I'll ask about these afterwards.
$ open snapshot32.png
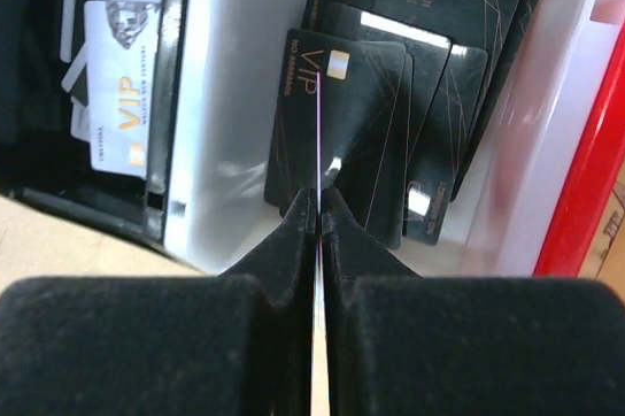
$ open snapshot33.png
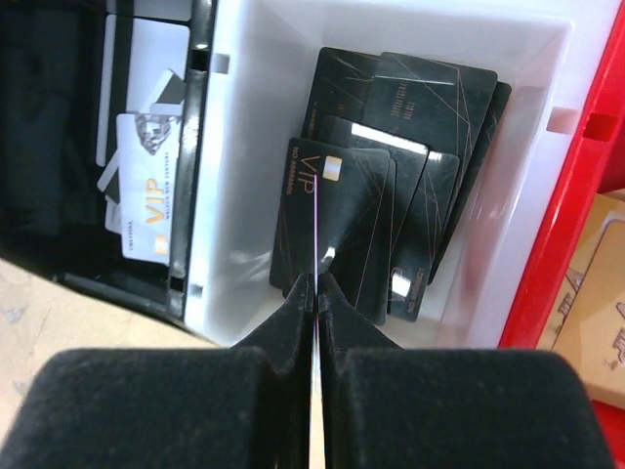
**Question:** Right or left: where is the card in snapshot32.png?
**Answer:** right

